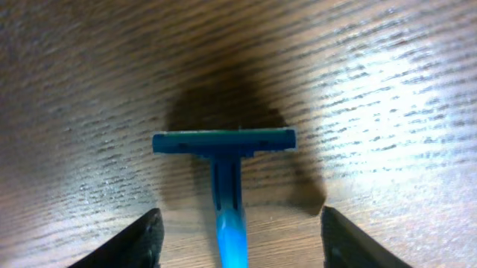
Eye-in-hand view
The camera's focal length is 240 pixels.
| distance, fingertips to the blue razor seen at (222, 146) | 4 cm. |
